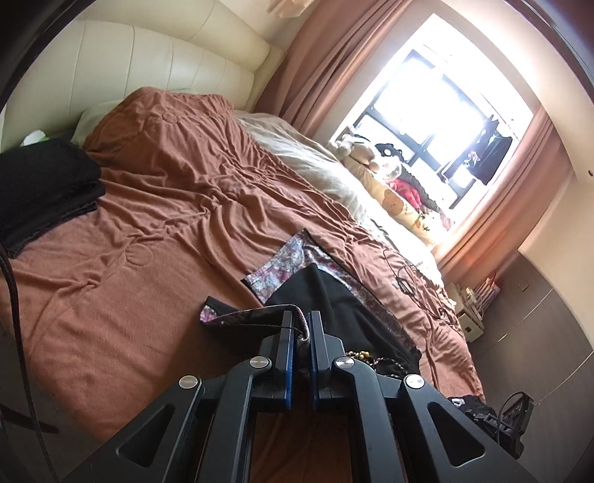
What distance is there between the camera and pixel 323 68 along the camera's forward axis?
40.81 inches

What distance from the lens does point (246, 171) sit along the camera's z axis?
0.772 metres

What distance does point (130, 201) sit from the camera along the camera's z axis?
0.374 meters

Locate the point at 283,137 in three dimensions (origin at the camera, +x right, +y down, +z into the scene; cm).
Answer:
(-8.0, -66.2, 112.4)

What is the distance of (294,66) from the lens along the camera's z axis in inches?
43.52

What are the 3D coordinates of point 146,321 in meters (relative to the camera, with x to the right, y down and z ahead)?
(-0.211, 0.088, 0.256)

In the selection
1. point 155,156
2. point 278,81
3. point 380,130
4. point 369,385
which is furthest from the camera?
point 380,130

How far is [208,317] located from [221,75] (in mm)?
1193

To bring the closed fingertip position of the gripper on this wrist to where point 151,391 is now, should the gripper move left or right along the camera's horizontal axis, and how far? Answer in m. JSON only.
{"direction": "left", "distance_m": 0.173}

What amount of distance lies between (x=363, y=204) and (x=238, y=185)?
0.762m

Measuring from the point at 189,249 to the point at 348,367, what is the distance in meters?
0.400

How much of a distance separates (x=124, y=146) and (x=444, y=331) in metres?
1.163

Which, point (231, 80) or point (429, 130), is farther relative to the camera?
point (429, 130)

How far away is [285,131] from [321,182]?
48.0cm

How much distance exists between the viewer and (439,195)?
7.048ft

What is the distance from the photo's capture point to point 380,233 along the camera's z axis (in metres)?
1.146

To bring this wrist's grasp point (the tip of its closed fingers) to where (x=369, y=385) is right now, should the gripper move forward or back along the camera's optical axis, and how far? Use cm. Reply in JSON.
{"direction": "back", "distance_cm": 6.8}

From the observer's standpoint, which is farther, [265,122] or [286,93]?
[286,93]

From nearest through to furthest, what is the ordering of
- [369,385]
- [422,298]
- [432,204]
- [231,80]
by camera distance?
[369,385] < [422,298] < [231,80] < [432,204]

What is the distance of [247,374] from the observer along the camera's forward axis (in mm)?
69

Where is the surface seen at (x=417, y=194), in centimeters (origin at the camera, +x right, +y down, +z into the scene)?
(99.9, -52.6, 165.3)

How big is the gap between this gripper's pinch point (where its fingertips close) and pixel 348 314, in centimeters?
41.1

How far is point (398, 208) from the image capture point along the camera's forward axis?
1.598 metres

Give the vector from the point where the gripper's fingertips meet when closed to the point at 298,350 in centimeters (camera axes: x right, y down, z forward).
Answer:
(0.0, 1.0, -2.8)

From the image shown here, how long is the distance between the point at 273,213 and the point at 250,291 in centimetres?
32.0

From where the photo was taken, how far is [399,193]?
1636 millimetres

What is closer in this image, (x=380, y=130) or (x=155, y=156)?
(x=155, y=156)
